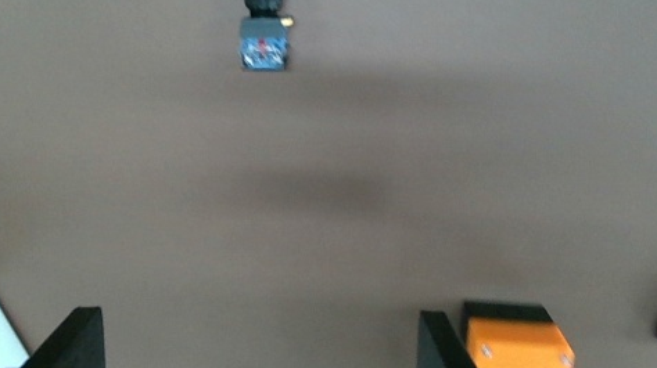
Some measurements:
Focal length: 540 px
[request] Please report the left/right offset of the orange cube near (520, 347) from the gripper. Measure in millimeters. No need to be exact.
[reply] right 181
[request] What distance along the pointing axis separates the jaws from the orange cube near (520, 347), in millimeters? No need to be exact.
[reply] 228
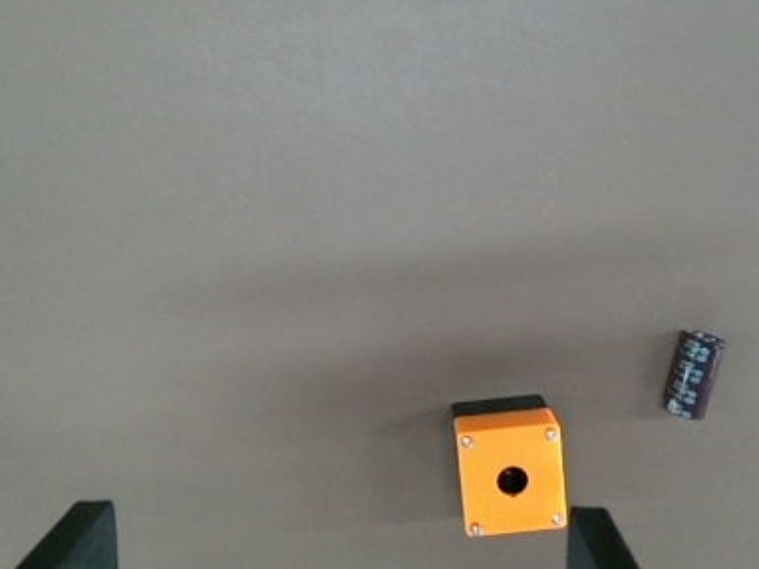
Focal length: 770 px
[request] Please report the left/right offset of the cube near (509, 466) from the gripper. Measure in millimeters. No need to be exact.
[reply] right 90
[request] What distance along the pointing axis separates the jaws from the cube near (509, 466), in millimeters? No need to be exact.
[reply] 355
